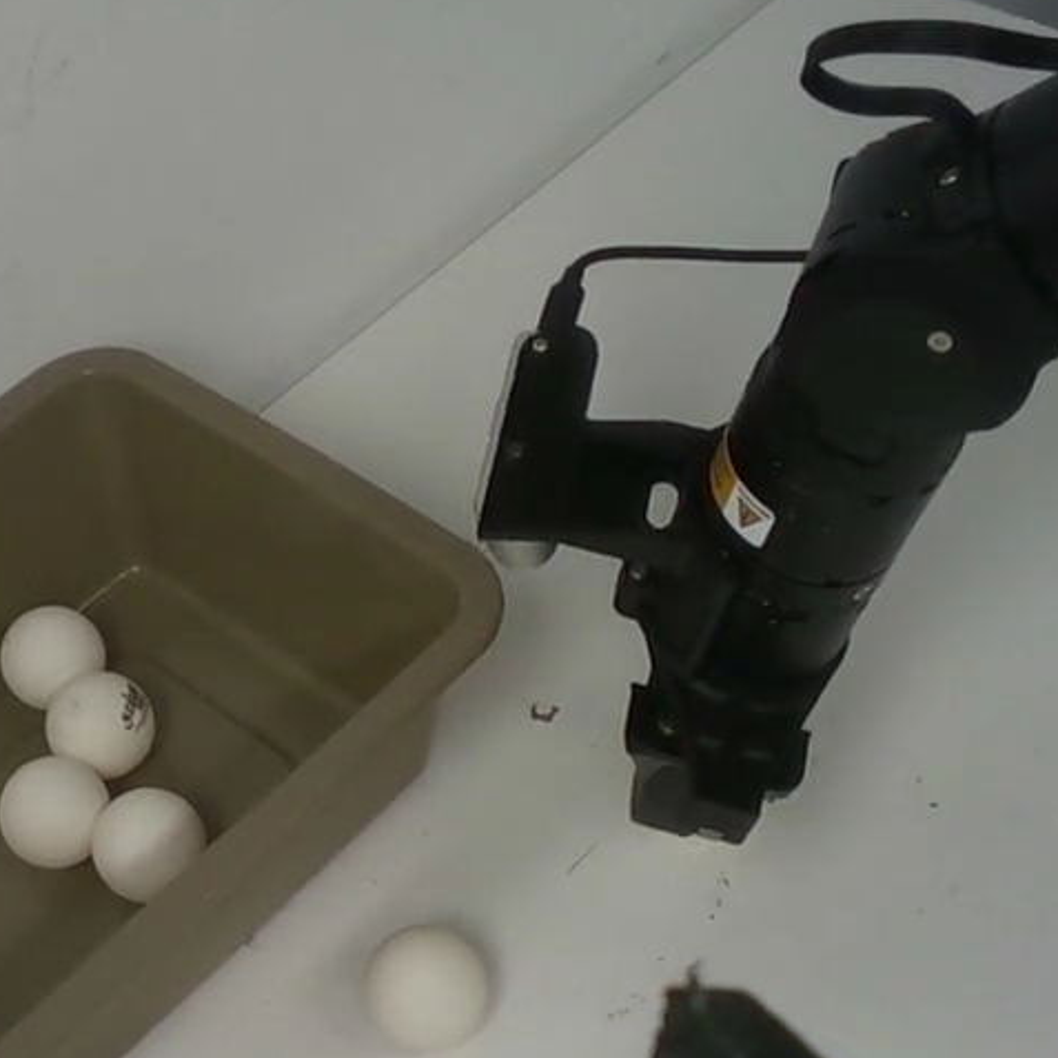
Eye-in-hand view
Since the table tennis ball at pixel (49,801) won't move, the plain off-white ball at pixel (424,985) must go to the left in the image to meet it.
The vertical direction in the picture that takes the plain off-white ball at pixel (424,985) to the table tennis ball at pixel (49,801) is up.
